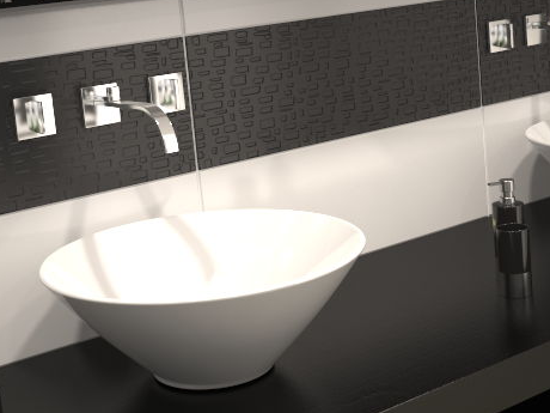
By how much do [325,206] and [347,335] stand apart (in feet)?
1.59

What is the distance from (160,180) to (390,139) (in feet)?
2.06

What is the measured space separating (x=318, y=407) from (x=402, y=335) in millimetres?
328

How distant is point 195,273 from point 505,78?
110 cm

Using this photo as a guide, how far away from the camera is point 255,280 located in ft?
6.58

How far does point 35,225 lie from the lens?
1.97 metres

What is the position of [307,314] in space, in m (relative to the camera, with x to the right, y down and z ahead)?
(0.05, 0.17, 1.71)

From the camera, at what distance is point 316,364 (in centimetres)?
186

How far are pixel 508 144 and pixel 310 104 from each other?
67 cm

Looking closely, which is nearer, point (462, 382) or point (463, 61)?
point (462, 382)

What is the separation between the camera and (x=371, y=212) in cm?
249

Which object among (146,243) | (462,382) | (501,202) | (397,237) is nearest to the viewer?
(462,382)

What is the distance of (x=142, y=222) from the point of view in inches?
81.3

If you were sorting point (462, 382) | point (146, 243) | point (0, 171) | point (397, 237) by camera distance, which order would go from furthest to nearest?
point (397, 237), point (146, 243), point (0, 171), point (462, 382)

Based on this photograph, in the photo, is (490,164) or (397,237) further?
(490,164)

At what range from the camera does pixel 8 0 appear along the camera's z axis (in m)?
1.73

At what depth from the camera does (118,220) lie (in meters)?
2.08

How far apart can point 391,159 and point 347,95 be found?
0.21 m

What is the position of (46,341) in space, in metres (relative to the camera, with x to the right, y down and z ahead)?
(-0.44, 0.26, 2.02)

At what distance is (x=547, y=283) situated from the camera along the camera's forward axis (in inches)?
85.8

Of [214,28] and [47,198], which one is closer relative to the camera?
[47,198]

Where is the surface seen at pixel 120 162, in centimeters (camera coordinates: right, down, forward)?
(-30, -9, 207)

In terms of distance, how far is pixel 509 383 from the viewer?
183cm
